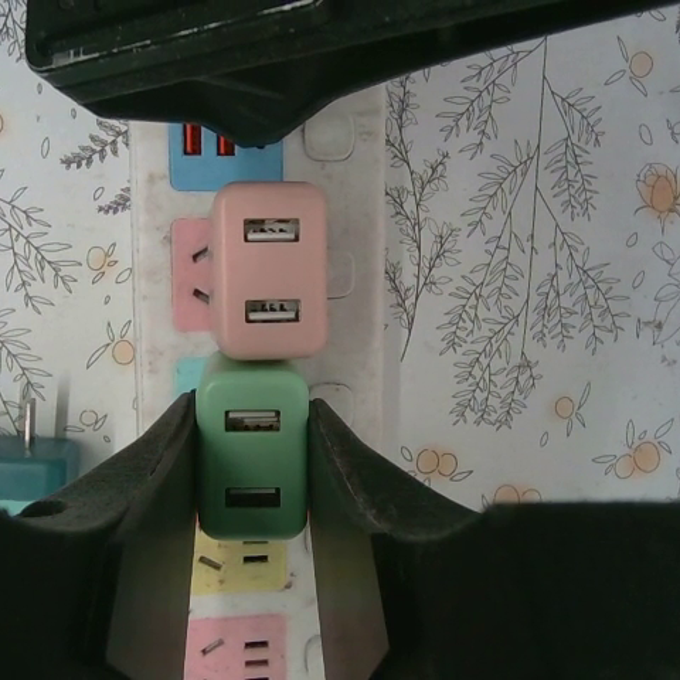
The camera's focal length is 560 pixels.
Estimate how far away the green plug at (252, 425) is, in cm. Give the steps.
Real size ≈ 4.1 cm
Opposite edges: (252, 361), (252, 539)
Size in pixels = 539 - 361 = 178 px
Distance from the camera = focal length · real size / size in pixels = 560 · 4.1 / 178 = 12.9 cm
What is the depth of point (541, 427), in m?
0.22
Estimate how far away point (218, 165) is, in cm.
16.6
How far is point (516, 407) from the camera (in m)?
0.21
